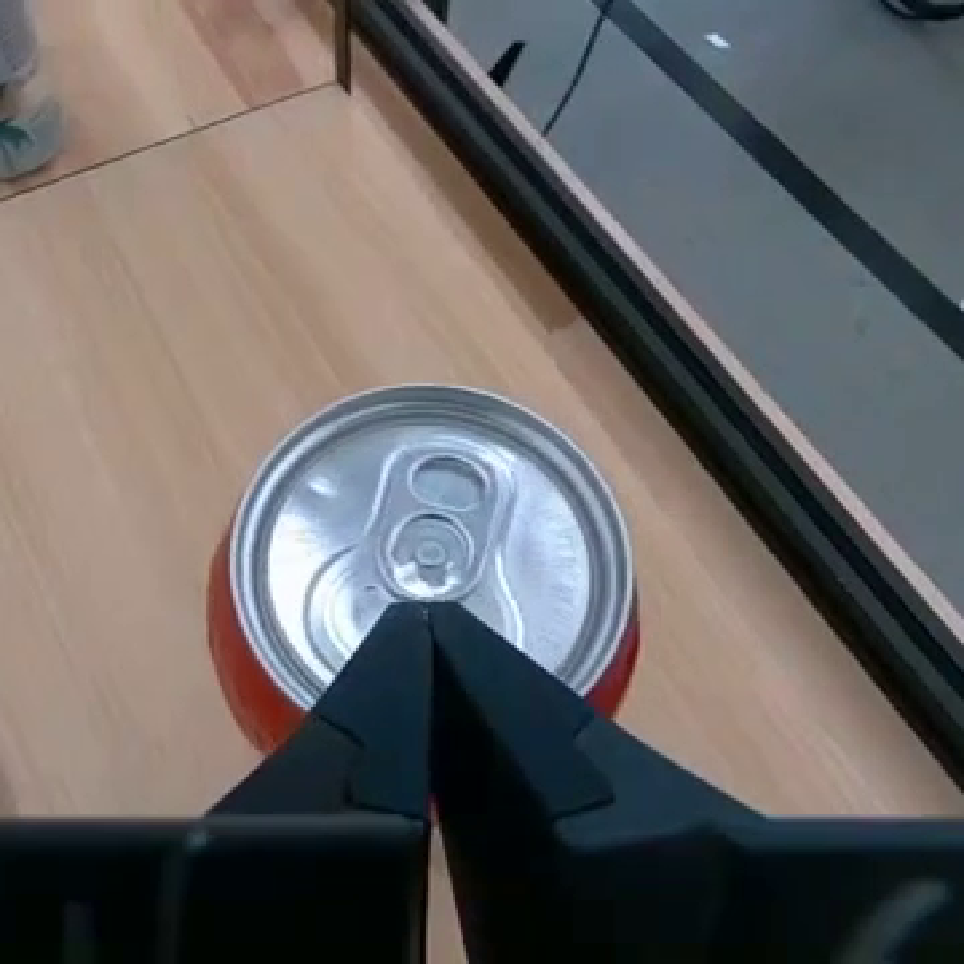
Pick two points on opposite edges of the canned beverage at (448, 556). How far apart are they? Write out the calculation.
Real size ≈ 6.2 cm
Edge pixels: (208, 582), (624, 537)
Apparent size = √((624 − 208)² + (582 − 537)²) = 418 px
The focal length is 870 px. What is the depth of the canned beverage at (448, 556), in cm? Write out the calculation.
Depth = focal length × real size ÷ apparent size = 870 × 6.2 ÷ 418 = 12.9 cm
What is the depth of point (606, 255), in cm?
34.2
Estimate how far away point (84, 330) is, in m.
0.29
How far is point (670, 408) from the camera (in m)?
0.32
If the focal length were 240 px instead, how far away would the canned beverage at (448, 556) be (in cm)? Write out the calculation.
Depth = focal length × real size ÷ apparent size = 240 × 6.2 ÷ 418 = 3.6 cm
